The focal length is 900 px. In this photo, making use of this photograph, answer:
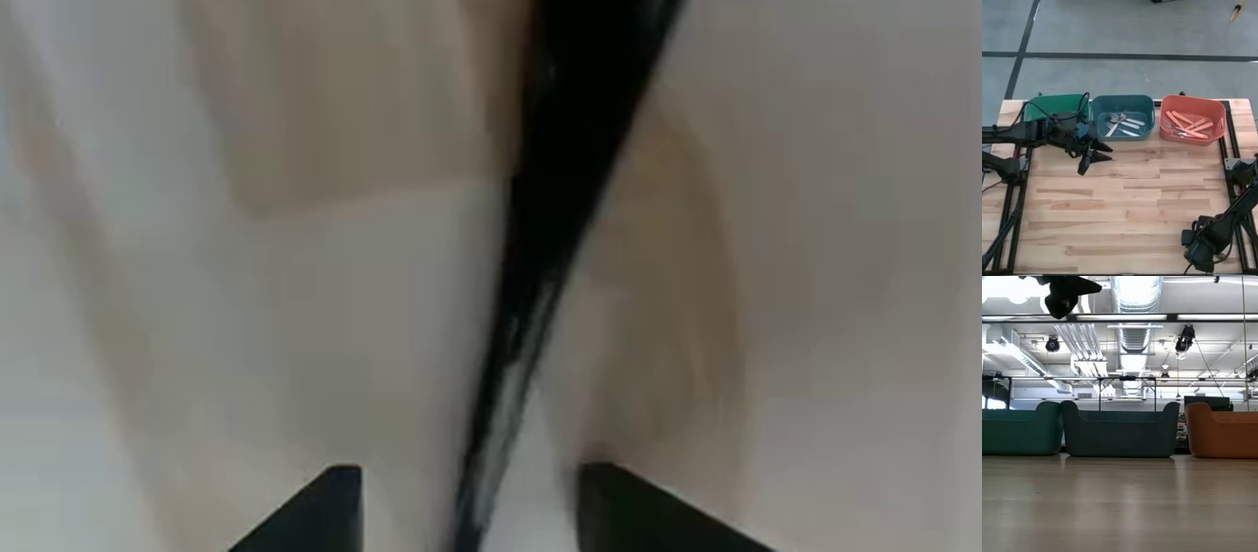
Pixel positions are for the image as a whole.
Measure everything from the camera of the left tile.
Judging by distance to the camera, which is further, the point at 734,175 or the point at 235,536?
the point at 235,536

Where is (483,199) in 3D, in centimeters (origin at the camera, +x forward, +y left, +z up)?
(9.3, 0.1, 0.8)

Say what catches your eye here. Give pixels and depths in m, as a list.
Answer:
- black fork (492, 465): 0.108 m

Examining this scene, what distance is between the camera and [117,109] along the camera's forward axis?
0.091 metres

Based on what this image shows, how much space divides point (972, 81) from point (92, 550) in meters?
0.119

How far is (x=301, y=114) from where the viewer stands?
90 mm

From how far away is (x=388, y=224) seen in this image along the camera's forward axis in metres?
0.095

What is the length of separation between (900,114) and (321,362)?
2.52 inches

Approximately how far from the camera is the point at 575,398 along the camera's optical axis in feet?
0.337

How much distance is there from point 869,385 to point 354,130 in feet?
0.198

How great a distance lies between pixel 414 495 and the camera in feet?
0.364

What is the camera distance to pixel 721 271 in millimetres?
95

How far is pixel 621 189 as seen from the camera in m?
0.092

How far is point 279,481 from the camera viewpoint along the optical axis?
0.367ft

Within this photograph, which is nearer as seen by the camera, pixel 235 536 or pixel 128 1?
pixel 128 1

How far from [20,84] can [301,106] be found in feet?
0.098

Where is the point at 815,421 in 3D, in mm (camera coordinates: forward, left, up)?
(101, -35, -16)
